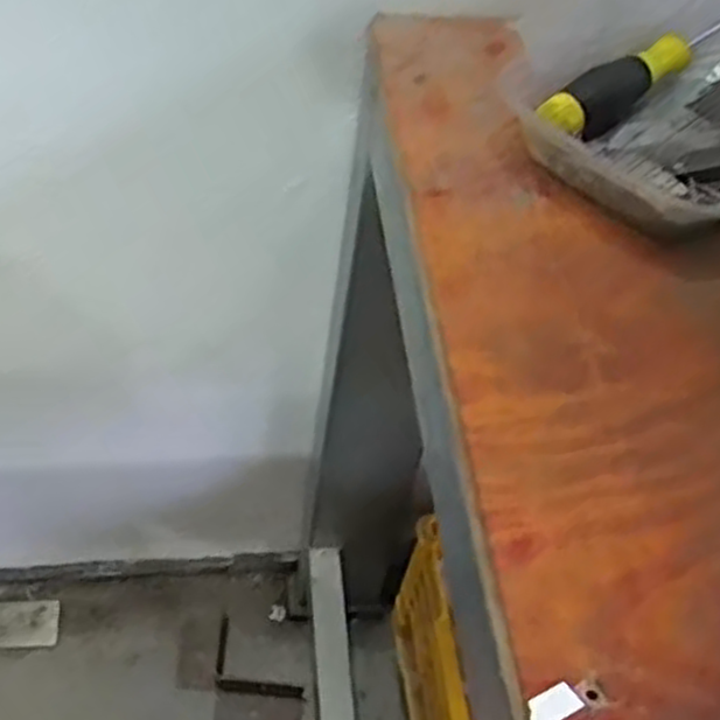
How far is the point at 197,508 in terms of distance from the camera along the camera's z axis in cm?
103.1

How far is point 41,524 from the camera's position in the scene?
3.326 feet

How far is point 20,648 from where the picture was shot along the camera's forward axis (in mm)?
1037

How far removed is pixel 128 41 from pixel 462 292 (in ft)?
1.116

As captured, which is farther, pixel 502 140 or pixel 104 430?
pixel 104 430

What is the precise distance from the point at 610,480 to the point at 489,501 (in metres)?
0.052

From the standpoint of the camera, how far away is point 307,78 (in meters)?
0.622

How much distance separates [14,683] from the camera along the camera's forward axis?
101.3cm

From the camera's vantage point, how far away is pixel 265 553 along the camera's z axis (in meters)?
1.086

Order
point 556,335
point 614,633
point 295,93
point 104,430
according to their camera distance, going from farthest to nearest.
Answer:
point 104,430 > point 295,93 > point 556,335 > point 614,633

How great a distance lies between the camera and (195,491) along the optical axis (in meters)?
1.011

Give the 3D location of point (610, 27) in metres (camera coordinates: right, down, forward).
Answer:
(0.125, -0.168, 0.489)

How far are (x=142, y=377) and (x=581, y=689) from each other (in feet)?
1.938

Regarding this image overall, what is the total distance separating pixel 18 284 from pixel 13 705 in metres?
0.566

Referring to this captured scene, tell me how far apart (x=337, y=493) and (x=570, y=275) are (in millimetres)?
700

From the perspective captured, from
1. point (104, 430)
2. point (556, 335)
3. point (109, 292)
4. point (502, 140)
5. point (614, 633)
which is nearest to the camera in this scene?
point (614, 633)

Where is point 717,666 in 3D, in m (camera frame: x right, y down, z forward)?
(0.122, 0.106, 0.315)

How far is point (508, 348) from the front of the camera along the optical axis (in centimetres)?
41.1

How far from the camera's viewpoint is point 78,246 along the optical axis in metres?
0.703

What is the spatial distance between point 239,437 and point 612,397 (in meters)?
0.593

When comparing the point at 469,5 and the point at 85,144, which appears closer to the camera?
the point at 469,5

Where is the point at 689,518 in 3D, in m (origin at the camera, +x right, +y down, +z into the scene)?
(0.125, 0.061, 0.354)

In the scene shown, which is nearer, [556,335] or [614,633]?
[614,633]
